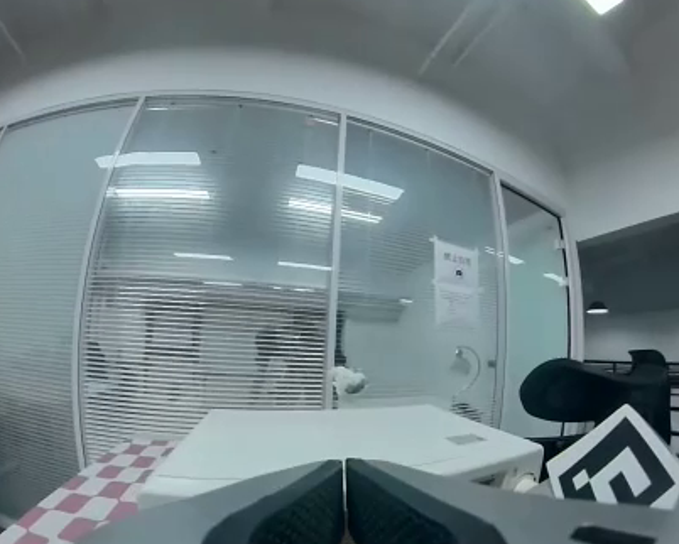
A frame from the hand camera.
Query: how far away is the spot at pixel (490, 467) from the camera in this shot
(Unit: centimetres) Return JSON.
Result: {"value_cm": 18}
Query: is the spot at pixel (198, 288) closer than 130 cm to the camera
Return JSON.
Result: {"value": true}
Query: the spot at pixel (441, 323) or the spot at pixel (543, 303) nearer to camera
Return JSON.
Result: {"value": "spot at pixel (441, 323)"}
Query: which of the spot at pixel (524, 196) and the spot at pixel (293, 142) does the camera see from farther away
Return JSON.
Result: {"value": "spot at pixel (524, 196)"}
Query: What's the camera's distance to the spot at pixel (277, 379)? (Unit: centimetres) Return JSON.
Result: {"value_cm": 95}
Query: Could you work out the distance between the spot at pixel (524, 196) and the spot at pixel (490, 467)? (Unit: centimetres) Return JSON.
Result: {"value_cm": 212}
